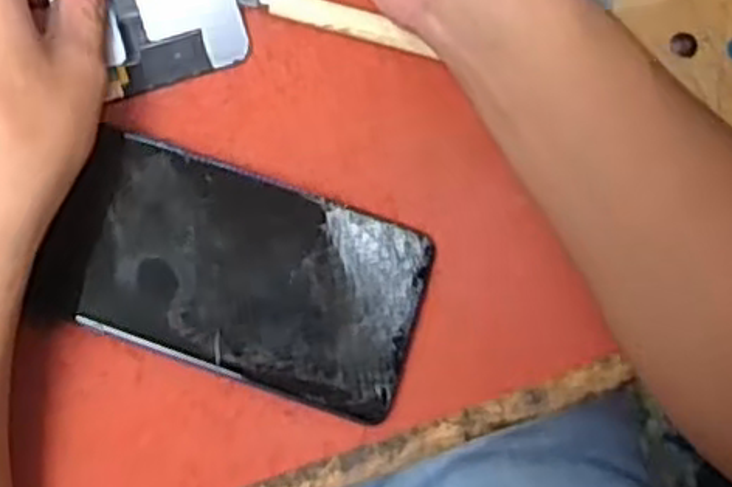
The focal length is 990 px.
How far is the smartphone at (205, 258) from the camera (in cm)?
37.5
